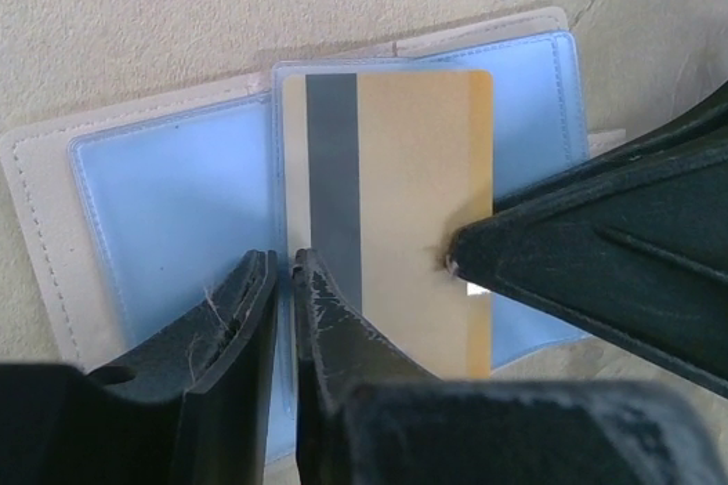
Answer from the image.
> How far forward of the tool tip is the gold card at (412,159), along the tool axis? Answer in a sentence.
Along the tool axis, the gold card at (412,159) sits beyond the tool tip by 2 cm.
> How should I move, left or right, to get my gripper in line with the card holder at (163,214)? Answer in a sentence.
Measured against the claw, the card holder at (163,214) lies left.
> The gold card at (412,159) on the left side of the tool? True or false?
false
